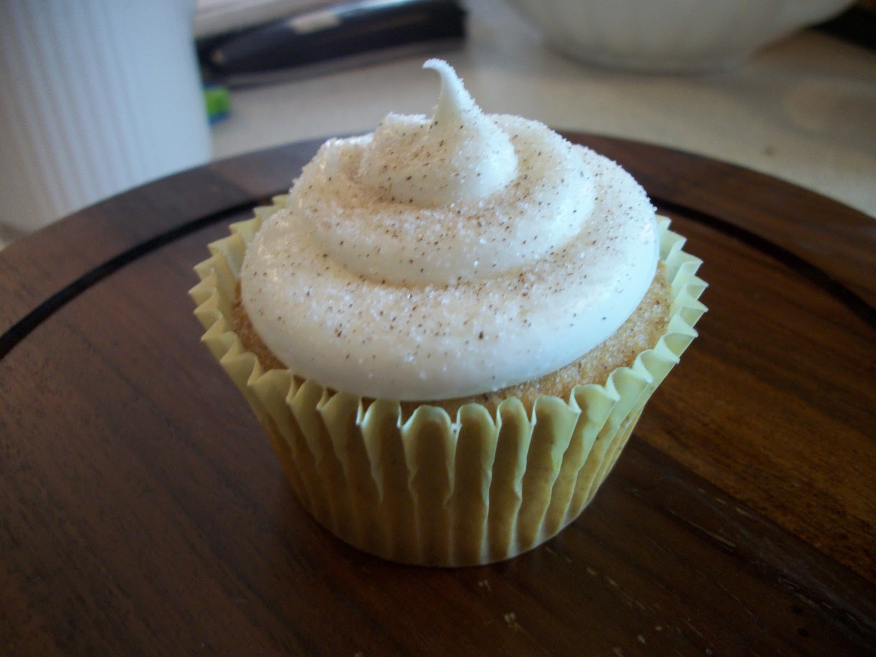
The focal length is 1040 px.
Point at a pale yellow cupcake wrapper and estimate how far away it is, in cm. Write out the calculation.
Position in the image: (432, 449)
Edge pixels: (260, 420), (621, 449)
Size in pixels = √((621 - 260)² + (449 - 420)²) = 362 px
Physical size ≈ 5.2 cm
Depth = focal length × physical size / size in pixels = 1040 × 5.2 / 362 = 14.9 cm
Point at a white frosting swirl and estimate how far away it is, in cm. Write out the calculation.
Position in the image: (448, 256)
Edge pixels: (245, 291), (655, 221)
Size in pixels = √((655 - 245)² + (291 - 221)²) = 416 px
Physical size ≈ 5.8 cm
Depth = focal length × physical size / size in pixels = 1040 × 5.8 / 416 = 14.5 cm
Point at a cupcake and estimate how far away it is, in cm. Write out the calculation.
Position in the image: (449, 329)
Edge pixels: (253, 410), (674, 235)
Size in pixels = √((674 - 253)² + (410 - 235)²) = 456 px
Physical size ≈ 6.5 cm
Depth = focal length × physical size / size in pixels = 1040 × 6.5 / 456 = 14.8 cm
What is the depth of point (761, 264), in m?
0.200
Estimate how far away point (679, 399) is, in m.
0.177
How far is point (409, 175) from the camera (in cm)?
15.2
